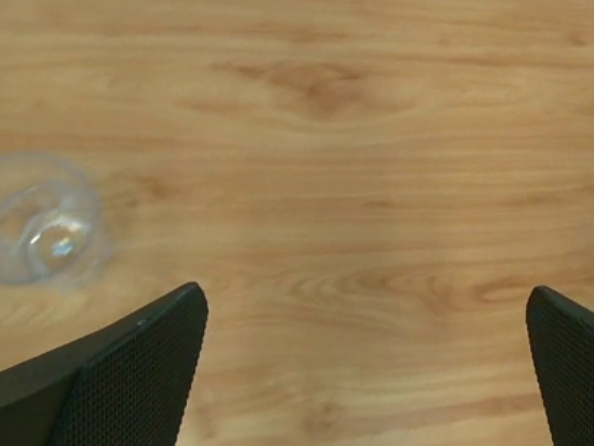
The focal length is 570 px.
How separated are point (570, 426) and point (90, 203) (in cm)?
41.4

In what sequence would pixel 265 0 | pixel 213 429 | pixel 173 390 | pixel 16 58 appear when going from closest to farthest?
pixel 173 390 → pixel 213 429 → pixel 16 58 → pixel 265 0

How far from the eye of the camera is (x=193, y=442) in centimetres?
42.0

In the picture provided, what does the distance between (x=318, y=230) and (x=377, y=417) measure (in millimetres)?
156

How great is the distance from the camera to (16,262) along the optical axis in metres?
0.442

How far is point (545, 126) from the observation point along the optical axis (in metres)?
0.520

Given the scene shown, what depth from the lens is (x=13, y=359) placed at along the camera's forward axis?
1.394 feet

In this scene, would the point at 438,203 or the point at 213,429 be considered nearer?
the point at 213,429

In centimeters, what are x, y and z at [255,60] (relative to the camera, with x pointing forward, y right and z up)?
(50.7, -3.6, 14.4)

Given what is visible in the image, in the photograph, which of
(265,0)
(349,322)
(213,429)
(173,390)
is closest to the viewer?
(173,390)

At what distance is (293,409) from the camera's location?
0.432 metres

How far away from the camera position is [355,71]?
515 mm

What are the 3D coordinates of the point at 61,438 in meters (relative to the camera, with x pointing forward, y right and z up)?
(0.084, -0.033, -0.030)

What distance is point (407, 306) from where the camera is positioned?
0.461m

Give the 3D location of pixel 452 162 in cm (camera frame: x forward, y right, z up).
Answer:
(50.0, 14.1, 5.5)

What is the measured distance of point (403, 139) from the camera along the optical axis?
1.645 ft

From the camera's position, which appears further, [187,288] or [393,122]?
[393,122]

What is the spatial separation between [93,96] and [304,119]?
173mm

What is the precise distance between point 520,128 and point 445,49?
10.5 centimetres

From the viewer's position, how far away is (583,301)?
1.564ft

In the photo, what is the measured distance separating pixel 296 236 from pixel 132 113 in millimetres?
168

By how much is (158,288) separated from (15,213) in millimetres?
121

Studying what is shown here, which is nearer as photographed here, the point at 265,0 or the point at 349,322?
the point at 349,322
